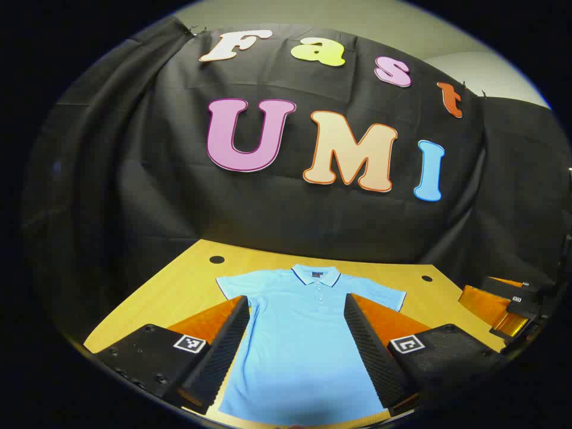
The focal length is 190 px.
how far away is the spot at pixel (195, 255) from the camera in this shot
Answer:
about 594 millimeters
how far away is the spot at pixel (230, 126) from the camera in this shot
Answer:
about 595 millimeters
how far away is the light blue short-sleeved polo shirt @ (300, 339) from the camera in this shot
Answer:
about 311 millimeters
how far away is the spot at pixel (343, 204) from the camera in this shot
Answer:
about 660 millimeters
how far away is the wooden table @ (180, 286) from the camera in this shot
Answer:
about 422 millimeters
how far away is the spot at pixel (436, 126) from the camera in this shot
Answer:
about 562 millimeters
